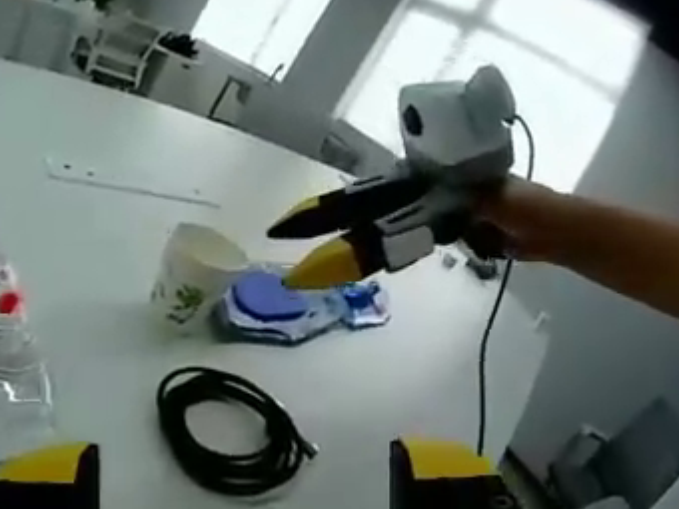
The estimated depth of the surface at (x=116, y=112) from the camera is 78.3 cm.
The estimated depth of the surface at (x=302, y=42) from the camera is 331.9 cm.
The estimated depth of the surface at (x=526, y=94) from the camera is 235.7 cm.
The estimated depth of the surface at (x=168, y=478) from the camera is 22.3 cm.
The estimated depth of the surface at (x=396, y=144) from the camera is 284.2 cm.
